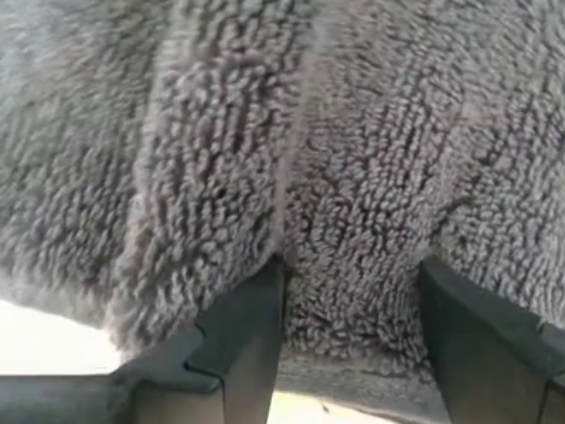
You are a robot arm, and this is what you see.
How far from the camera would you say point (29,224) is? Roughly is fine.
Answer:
~107 mm.
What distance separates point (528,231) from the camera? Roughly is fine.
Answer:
~109 mm.
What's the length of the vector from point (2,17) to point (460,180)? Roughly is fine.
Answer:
~112 mm.
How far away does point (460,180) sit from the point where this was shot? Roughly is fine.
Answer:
~109 mm.
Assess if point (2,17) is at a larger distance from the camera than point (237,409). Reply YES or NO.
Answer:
YES.
